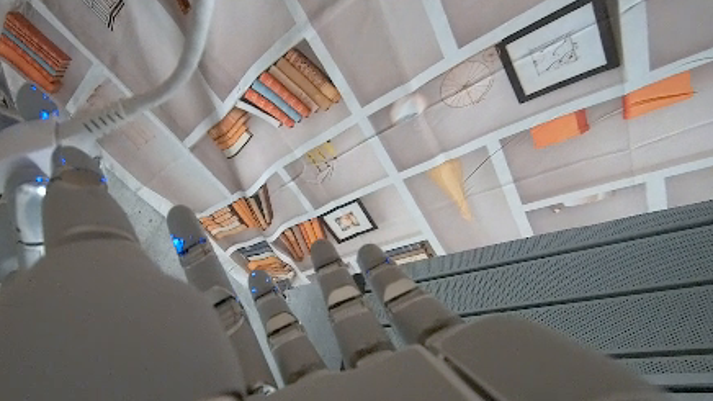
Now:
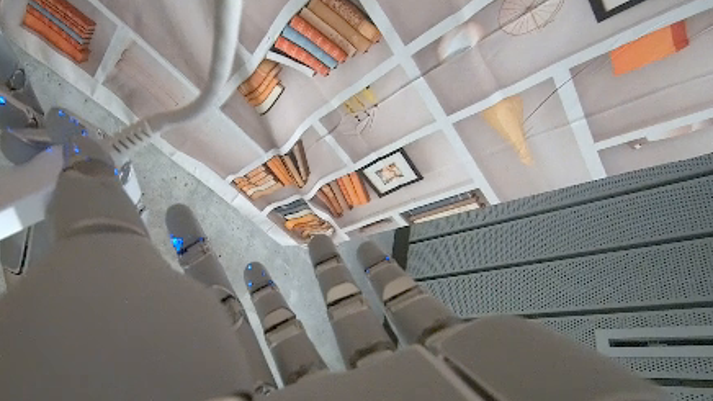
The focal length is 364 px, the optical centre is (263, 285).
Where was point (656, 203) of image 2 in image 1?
[575, 265]
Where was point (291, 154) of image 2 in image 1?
[256, 197]
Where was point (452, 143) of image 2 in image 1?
[403, 197]
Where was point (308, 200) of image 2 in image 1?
[270, 242]
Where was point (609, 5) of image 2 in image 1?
[527, 91]
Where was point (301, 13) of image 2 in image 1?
[270, 70]
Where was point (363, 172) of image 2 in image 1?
[324, 219]
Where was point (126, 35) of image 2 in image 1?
[101, 72]
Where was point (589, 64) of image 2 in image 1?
[514, 137]
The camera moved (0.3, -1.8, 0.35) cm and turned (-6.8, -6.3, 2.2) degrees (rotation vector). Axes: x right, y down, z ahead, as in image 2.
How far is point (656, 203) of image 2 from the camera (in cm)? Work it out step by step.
Same point in image 1: (575, 265)
Lens distortion: small
With the camera's turn undone = (575, 265) rotated by (6.8, 6.3, -2.2) degrees = (656, 202)
Disparity in y = 202 - 203 = -1 px, too small to triangulate
Estimated depth: about 110.2 cm
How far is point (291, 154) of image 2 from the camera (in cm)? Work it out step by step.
Same point in image 1: (256, 197)
Lens distortion: small, but non-square pixels can throw off triangulation
Estimated depth: about 78.4 cm
